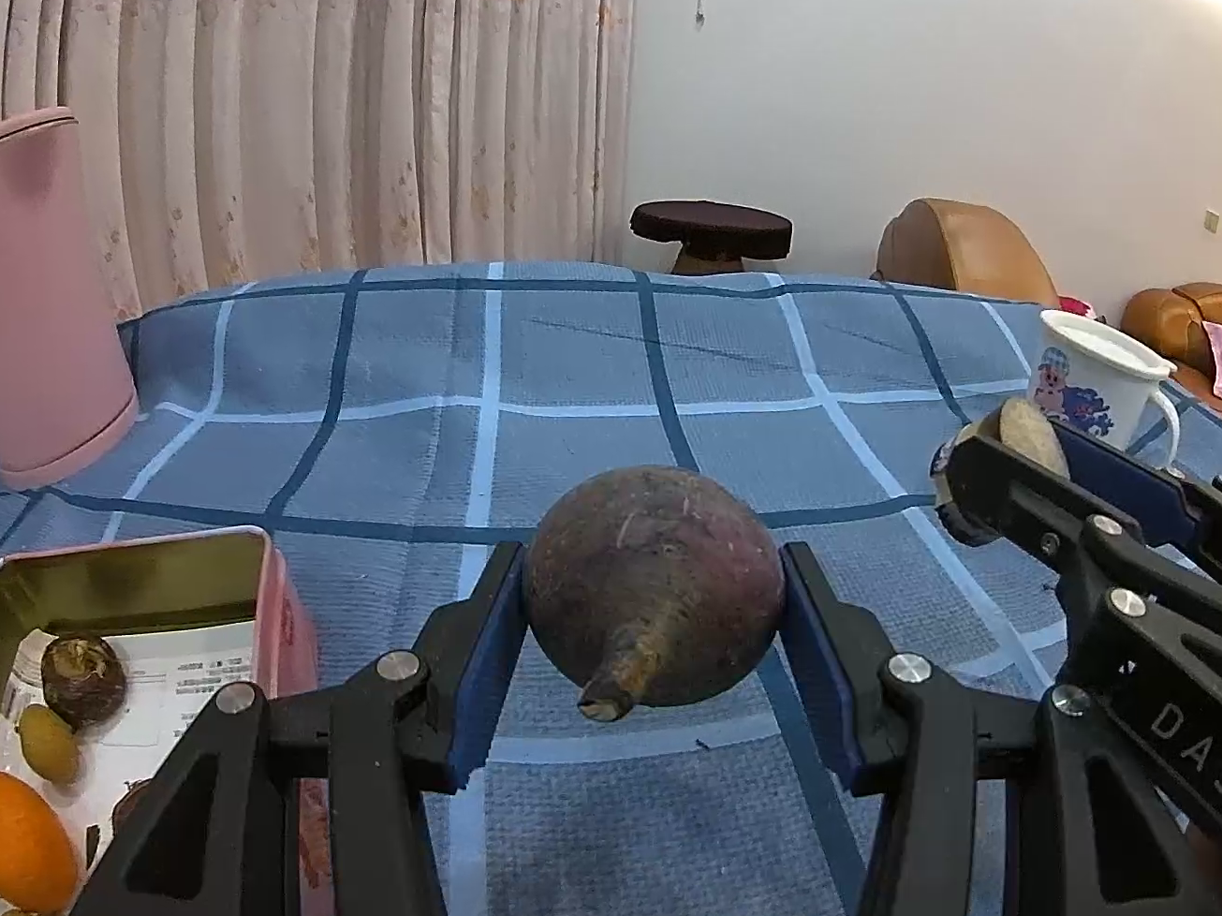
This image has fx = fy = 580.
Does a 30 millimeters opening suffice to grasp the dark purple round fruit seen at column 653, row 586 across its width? no
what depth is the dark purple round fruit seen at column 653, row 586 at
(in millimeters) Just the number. 88
